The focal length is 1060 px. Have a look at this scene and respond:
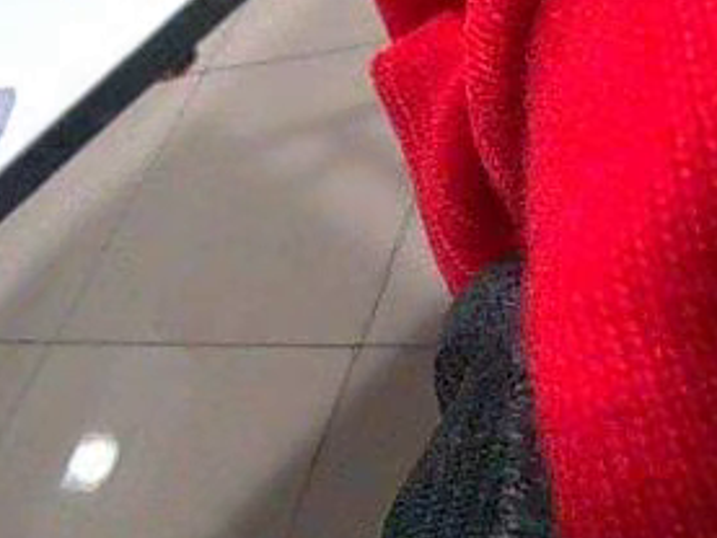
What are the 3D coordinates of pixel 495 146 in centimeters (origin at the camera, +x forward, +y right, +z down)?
(7.1, 0.9, -0.8)

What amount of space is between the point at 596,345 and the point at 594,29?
0.018 m

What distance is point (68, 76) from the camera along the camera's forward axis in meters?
0.433

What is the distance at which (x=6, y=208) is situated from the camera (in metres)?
0.419

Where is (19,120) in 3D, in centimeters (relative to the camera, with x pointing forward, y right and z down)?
(42.9, -13.0, -5.8)

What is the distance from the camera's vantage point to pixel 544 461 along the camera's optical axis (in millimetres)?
60

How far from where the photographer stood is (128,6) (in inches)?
17.55

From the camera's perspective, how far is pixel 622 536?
0.178ft

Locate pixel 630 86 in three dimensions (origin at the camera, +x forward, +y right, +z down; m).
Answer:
(0.055, 0.015, -0.010)

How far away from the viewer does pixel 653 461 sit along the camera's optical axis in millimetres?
53

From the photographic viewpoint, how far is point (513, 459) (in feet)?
0.210

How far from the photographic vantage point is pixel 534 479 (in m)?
0.062

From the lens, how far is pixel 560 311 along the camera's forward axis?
5.6cm

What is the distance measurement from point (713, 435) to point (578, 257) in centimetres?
1.2
